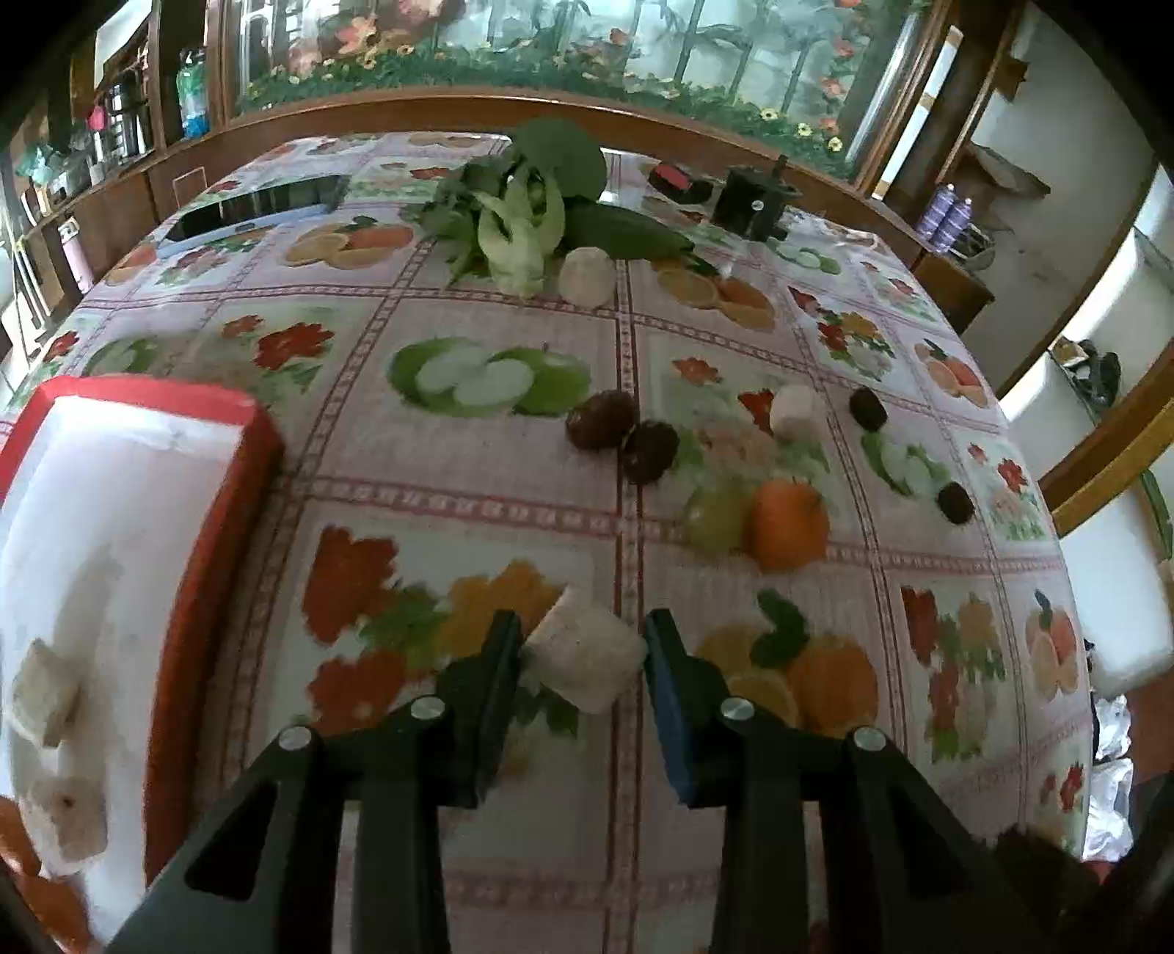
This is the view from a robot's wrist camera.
Prompt: How distant is the dark fruit at 601,422 from the pale chunk at 580,650? Give it in inches. No need to be exact. Reply in plain English.
Response: The vector from the pale chunk at 580,650 to the dark fruit at 601,422 has a length of 3 in.

Prompt: To grasp the dark fruit at 601,422, what opening width is needed? Give it in inches. No need to be exact. Reply in plain English.
Response: To grasp the dark fruit at 601,422, the gripper must open about 1 in.

Prompt: What depth would a depth sensor at the camera report for the pale chunk at 580,650? Give it in inches. No need to be exact. Reply in plain English.
Response: The pale chunk at 580,650 sits 4 in from the camera.

Prompt: What's the distance from my viewpoint to the dark fruit at 601,422? Give it in inches. No need to be exact. Reply in plain English.
Response: Relative to the camera, the dark fruit at 601,422 sits at a depth of 6 in.

